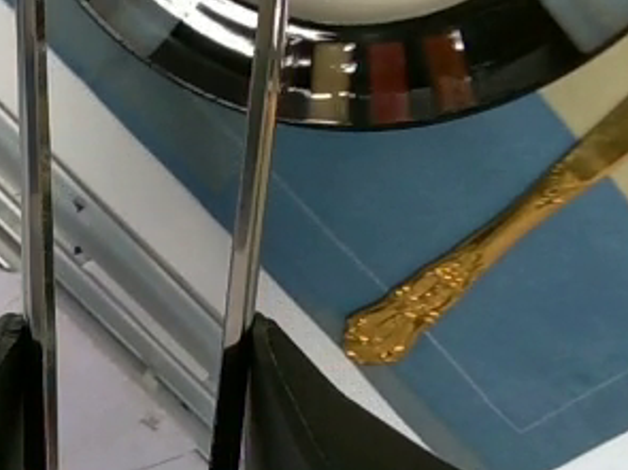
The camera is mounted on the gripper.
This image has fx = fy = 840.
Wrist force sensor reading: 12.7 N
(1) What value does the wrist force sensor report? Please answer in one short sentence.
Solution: The wrist force sensor reports 12.7 N.
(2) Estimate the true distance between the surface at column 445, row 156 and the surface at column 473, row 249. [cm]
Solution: About 3.8 centimetres, straight-line.
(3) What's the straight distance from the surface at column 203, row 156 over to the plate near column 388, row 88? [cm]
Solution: 7.7 centimetres or so.
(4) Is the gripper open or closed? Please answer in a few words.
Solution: The gripper is open.
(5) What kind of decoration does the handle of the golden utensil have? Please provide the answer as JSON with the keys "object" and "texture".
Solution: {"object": "golden utensil handle", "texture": "ornate raised relief"}
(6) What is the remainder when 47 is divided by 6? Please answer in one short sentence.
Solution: The remainder is 5.
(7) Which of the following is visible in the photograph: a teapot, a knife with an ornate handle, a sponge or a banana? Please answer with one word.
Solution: Knife
